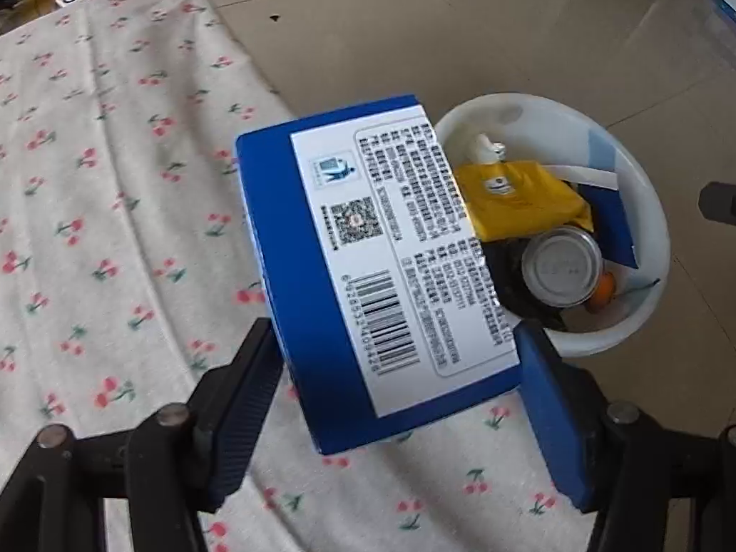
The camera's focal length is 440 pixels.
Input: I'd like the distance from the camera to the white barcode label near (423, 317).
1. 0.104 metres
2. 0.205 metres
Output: 1.
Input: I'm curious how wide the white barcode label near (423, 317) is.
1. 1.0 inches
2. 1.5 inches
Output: 2.
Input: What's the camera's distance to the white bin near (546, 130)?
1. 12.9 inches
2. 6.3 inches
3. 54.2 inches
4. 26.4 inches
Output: 1.
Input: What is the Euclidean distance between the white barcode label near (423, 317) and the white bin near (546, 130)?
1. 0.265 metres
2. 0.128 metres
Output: 1.
